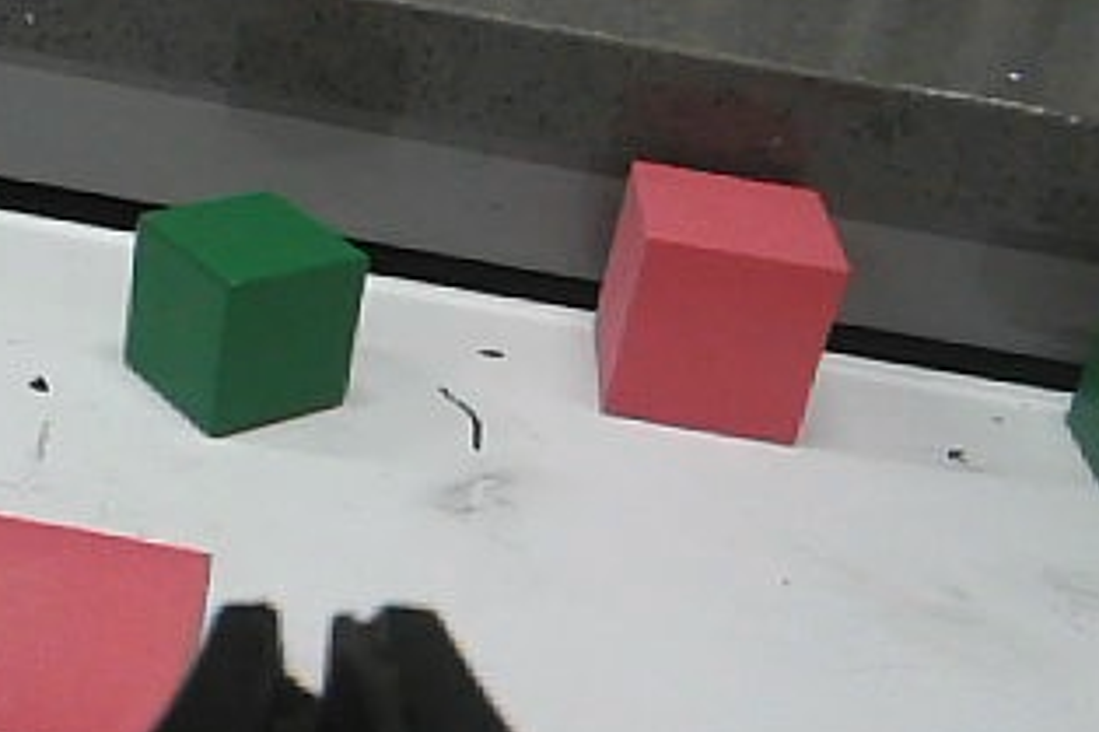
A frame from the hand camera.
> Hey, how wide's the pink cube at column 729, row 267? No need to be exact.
7 cm
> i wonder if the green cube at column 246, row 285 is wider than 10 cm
no
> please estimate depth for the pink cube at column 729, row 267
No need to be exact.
49 cm
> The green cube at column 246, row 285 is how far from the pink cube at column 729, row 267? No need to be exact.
14 cm
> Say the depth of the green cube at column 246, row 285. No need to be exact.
46 cm
